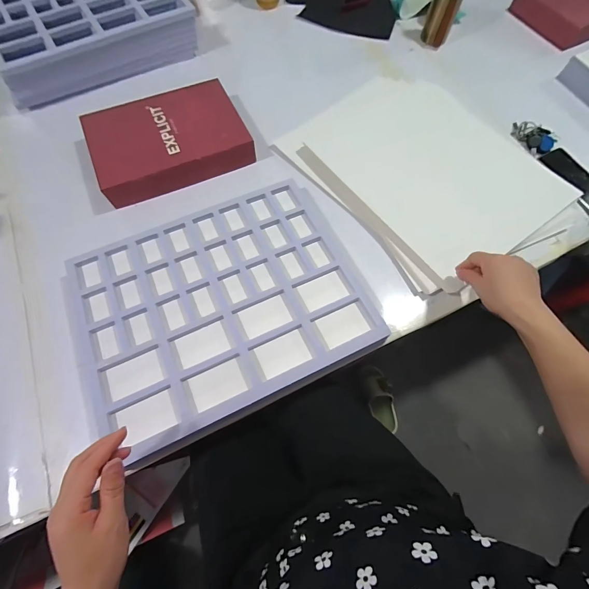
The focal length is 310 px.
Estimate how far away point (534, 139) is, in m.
0.673
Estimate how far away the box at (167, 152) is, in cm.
64.3
